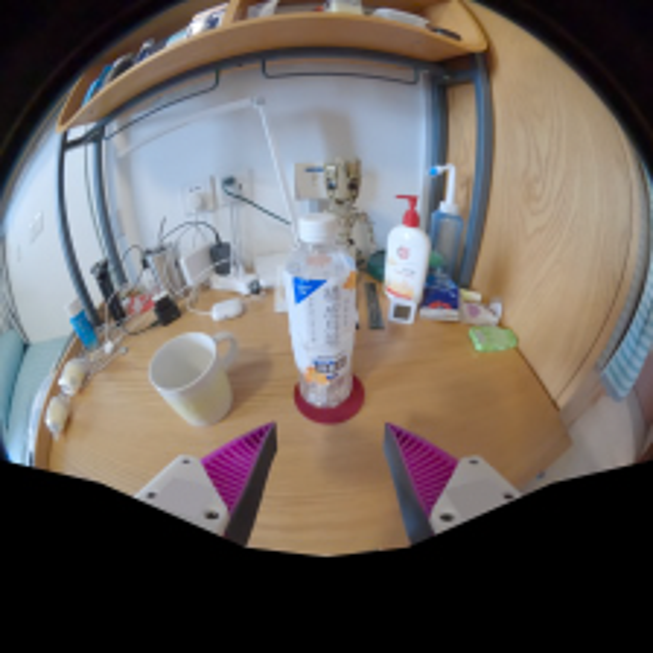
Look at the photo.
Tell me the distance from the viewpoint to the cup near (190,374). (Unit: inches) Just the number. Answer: 11.7
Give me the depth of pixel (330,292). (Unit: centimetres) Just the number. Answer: 19.0
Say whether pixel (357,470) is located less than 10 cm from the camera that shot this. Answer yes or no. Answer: No.
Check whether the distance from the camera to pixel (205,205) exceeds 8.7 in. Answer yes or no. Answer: Yes.
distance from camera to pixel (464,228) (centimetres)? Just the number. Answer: 41.4
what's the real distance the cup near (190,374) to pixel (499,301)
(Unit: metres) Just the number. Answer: 0.506
